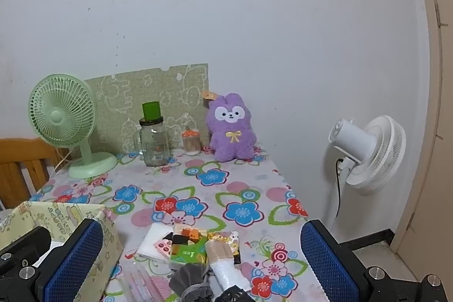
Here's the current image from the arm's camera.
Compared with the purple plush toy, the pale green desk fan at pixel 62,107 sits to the left in the photo.
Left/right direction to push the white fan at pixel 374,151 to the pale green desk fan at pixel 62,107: left.
